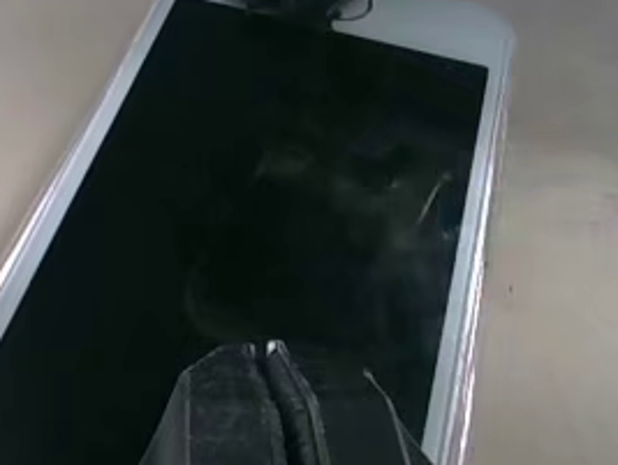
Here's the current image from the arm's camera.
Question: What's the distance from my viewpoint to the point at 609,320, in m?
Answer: 0.127

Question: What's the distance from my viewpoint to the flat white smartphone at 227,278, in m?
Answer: 0.119

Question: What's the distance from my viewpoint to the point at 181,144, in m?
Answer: 0.133

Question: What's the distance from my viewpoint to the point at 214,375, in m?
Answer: 0.085

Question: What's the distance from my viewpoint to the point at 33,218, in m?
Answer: 0.121

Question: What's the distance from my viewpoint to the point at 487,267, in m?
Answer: 0.129

